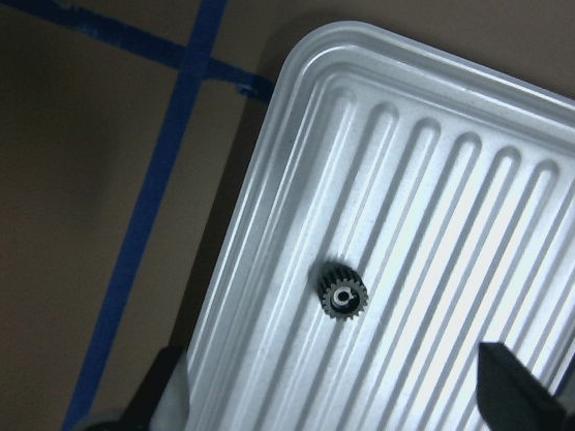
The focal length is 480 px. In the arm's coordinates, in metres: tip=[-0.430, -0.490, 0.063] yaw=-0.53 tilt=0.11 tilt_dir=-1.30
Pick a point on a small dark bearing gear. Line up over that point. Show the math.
Small dark bearing gear: at (343, 291)
Where the gripper would land: (310, 288)
Gap right in the picture ≈ 0.015 m
Gap up in the picture ≈ 0.001 m
Picture right, in the arm's axes = (cos(yaw), sin(yaw)) = (cos(-0.53), sin(-0.53)) = (0.863, -0.506)
Picture up, in the arm's axes = (-sin(yaw), cos(yaw)) = (0.506, 0.863)
Move = gap right × picture right + gap up × picture up = 0.015 × (0.863, -0.506) + 0.001 × (0.506, 0.863) = (0.013, -0.007) m
Target = tip + move = (-0.430, -0.490) + (0.013, -0.007) = (-0.417, -0.497) m
Distance to move = √(0.013² + (-0.007)²) = 0.015 m
Lined up already (within 0.02 m)? 0.015 < 0.02, so yes
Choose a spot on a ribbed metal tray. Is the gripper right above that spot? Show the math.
Ribbed metal tray: at (410, 164)
Where the gripper would land: (310, 288)
Gap right in the picture ≈ 0.045 m
Gap up in the picture ≈ 0.056 m
Picture right, in the arm's axes = (cos(yaw), sin(yaw)) = (cos(-0.53), sin(-0.53)) = (0.863, -0.506)
Picture up, in the arm's axes = (-sin(yaw), cos(yaw)) = (0.506, 0.863)
Move = gap right × picture right + gap up × picture up = 0.045 × (0.863, -0.506) + 0.056 × (0.506, 0.863) = (0.067, 0.026) m
Target = tip + move = (-0.430, -0.490) + (0.067, 0.026) = (-0.363, -0.464) m
Distance to move = √(0.067² + 0.026²) = 0.072 m
Lined up (within 0.02 m)? 0.072 ≥ 0.02, so no
